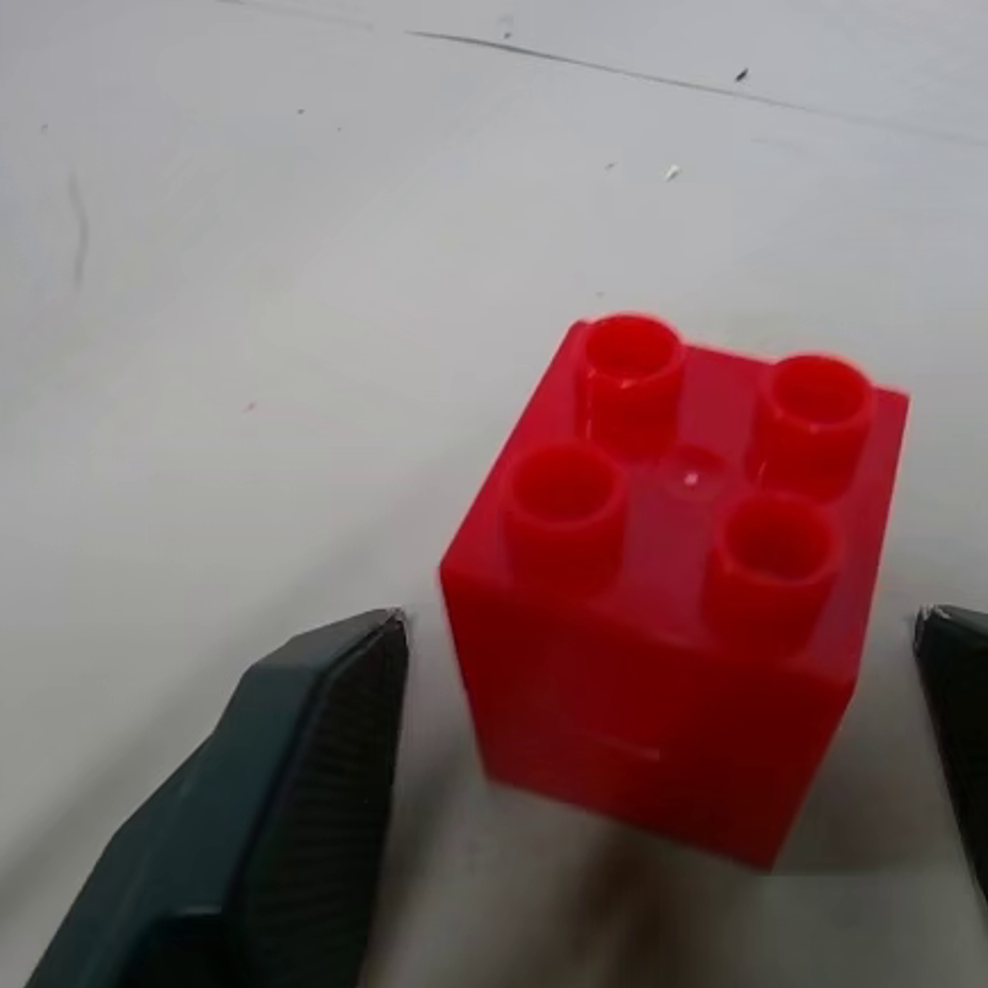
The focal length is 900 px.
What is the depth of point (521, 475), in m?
0.071
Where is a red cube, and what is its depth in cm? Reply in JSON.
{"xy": [660, 564], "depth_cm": 7.3}
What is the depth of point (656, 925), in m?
0.092
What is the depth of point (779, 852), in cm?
9.0
